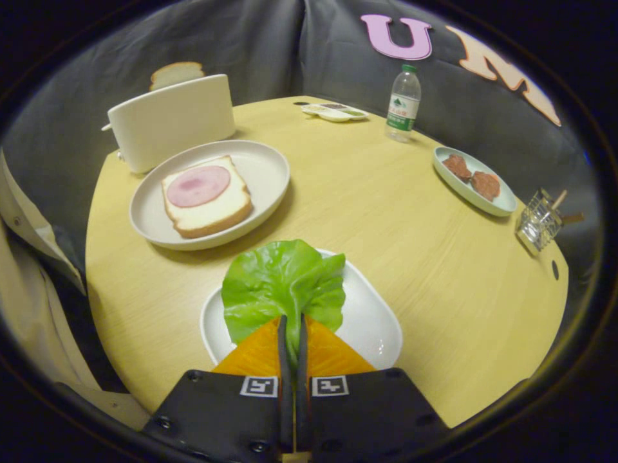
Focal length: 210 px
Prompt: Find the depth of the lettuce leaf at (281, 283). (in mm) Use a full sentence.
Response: The z-distance from the camera to the lettuce leaf at (281, 283) is 150 mm.

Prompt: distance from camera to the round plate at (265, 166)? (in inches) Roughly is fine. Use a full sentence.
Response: The estimated depth of the round plate at (265, 166) from the camera is 11 in.

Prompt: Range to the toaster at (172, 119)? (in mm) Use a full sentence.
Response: In camera coordinates, the toaster at (172, 119) has a depth of 244 mm.

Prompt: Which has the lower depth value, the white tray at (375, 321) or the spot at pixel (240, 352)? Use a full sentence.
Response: For the white tray at (375, 321) versus the spot at pixel (240, 352), closer to the camera is the spot at pixel (240, 352).

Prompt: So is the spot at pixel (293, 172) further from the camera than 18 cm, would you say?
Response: yes

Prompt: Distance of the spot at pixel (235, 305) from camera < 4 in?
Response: no

